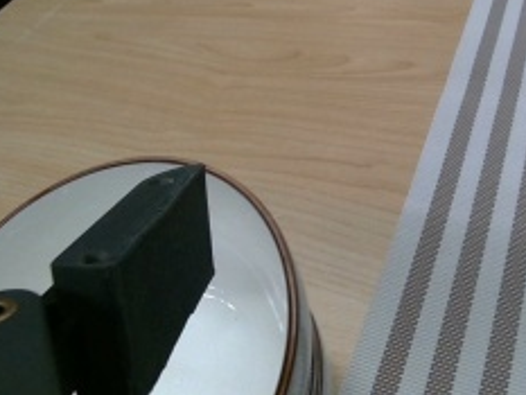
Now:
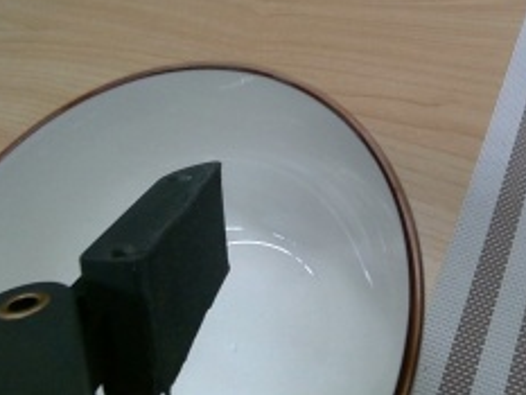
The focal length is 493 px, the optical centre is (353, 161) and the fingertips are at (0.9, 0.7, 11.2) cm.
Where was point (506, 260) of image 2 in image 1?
[422, 305]
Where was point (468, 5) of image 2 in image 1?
[397, 76]
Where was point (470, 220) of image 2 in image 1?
[393, 266]
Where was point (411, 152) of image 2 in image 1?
[345, 208]
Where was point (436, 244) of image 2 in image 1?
[365, 289]
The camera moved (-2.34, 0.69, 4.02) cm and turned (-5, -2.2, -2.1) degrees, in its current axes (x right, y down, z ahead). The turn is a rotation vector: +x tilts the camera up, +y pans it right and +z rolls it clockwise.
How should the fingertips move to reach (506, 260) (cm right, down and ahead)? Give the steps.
Same point in image 1: (422, 305)
Lens distortion: small
Without the rotation = (422, 305) rotated by (5, 2.2, 2.1) degrees = (435, 263)
Disparity in x = 435 − 506 = -71 px
Pixels from centre = 435 − 353 = 82 px
Depth = (focal length × move right − pixels from centre × move ahead) / disparity = (493 × (-2.34) − 82 × 4.02) / (-71) = (-1153.62 − 329.64) / (-71) = -1483.26 / (-71) = 20.9 cm
Right of the camera = (x − centre x) × depth / focal length = (506 − 353) × 20.9 / 493 = 6.5 cm
Down from the camera = (y − centre y) × depth / focal length = (260 − 161) × 20.9 / 493 = 4.2 cm
From the fingertips = (right, down, depth) − fingertips = (6.5, 4.2, 20.9) − (0.9, 0.7, 11.2) = (5.6, 3.5, 9.7) cm
Between the fingers? no
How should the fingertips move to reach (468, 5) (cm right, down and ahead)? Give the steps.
Same point in image 1: (397, 76)
Lens distortion: small
Without the rotation = (397, 76) rotated by (5, 2.2, 2.1) degrees = (421, 33)
Disparity in x = 421 − 468 = -47 px
Pixels from centre = 421 − 353 = 68 px
Depth = (focal length × move right − pixels from centre × move ahead) / disparity = (493 × (-2.34) − 68 × 4.02) / (-47) = (-1153.62 − 273.36) / (-47) = -1426.98 / (-47) = 30.4 cm
Right of the camera = (x − centre x) × depth / focal length = (468 − 353) × 30.4 / 493 = 7.1 cm
Down from the camera = (y − centre y) × depth / focal length = (5 − 161) × 30.4 / 493 = -9.6 cm
From the fingertips = (right, down, depth) − fingertips = (7.1, -9.6, 30.4) − (0.9, 0.7, 11.2) = (6.2, -10.3, 19.2) cm
Between the fingers? no
